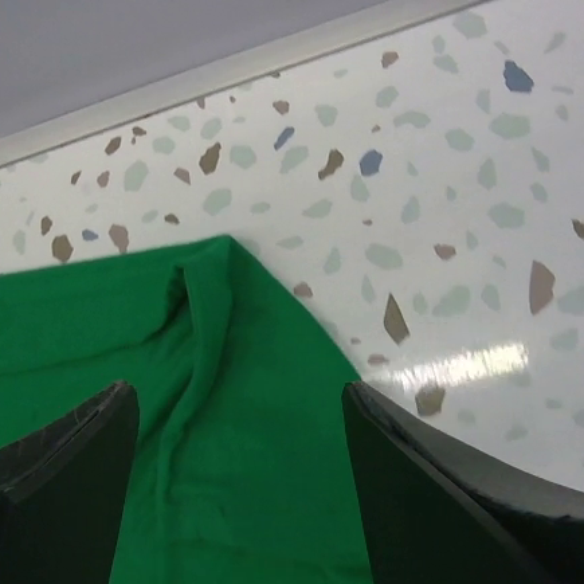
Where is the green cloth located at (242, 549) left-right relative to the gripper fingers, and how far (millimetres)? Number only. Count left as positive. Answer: -1
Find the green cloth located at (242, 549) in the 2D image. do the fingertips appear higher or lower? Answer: higher
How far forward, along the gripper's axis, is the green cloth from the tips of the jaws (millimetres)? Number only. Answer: 9
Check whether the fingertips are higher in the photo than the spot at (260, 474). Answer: yes
